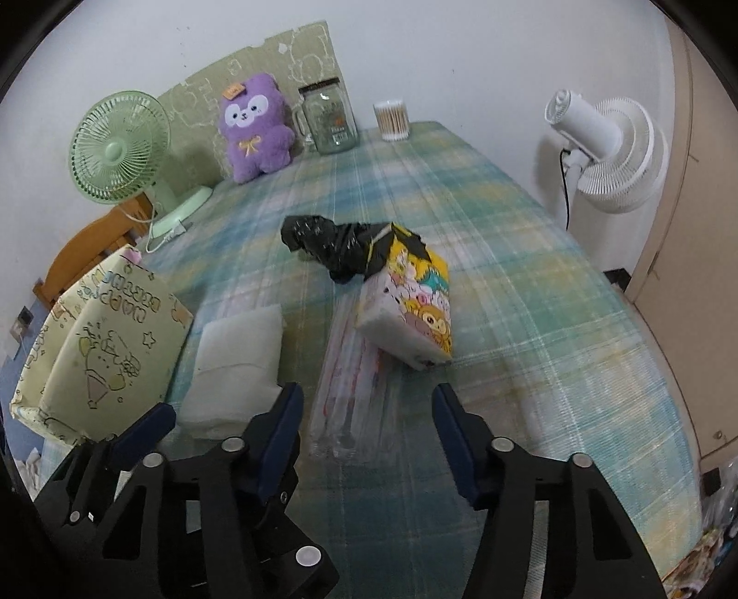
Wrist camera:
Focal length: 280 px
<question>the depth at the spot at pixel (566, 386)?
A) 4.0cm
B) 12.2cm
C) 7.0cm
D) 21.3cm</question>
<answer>B</answer>
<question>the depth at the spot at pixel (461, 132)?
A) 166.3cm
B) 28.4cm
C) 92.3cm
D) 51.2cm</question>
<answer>D</answer>
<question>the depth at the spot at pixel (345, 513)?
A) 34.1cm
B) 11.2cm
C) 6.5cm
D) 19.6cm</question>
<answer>B</answer>
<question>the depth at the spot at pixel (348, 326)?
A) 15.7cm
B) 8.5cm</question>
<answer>A</answer>
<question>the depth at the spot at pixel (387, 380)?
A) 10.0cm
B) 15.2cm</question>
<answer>B</answer>
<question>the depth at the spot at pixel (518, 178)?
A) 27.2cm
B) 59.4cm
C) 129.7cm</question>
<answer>B</answer>
